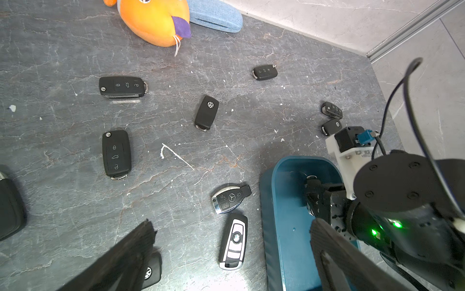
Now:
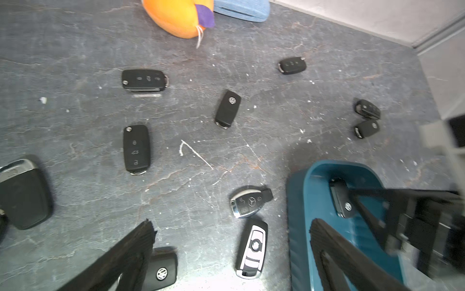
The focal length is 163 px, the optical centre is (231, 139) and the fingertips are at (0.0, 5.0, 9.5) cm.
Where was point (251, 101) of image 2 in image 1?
[228, 105]
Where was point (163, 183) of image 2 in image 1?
[145, 186]
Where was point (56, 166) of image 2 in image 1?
[29, 175]
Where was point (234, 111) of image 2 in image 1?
[213, 115]
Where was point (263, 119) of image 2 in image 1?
[240, 121]
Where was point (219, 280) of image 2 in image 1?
[203, 275]
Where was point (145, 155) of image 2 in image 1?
[126, 159]
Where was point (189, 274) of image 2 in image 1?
[173, 272]
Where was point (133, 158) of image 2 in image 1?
[114, 163]
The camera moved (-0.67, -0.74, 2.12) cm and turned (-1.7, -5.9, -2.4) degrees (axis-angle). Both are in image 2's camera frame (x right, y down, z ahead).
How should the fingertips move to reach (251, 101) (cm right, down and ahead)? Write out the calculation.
In image 1: (228, 105)
Lens distortion: small
Without the rotation = (228, 105) rotated by (1.7, 5.9, 2.4) degrees = (246, 100)
Disparity in x = 246 - 251 = -5 px, too small to triangulate
Estimated depth: about 32.9 cm
Right of the camera: about 4.0 cm
Down from the camera: about -7.1 cm
Offset = (right, down, depth) - fingertips = (4.0, -7.1, 32.9) - (0.0, 5.0, 9.5) = (4.0, -12.1, 23.4) cm
Would the fingertips close on that exact spot? no
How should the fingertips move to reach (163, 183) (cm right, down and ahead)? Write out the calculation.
In image 1: (145, 186)
Lens distortion: small
Without the rotation = (145, 186) rotated by (1.7, 5.9, 2.4) degrees = (164, 176)
Disparity in y = 176 - 183 = -7 px, too small to triangulate
Estimated depth: about 24.9 cm
Right of the camera: about -10.5 cm
Down from the camera: about 6.3 cm
Offset = (right, down, depth) - fingertips = (-10.5, 6.3, 24.9) - (0.0, 5.0, 9.5) = (-10.5, 1.3, 15.4) cm
Would the fingertips close on that exact spot? no
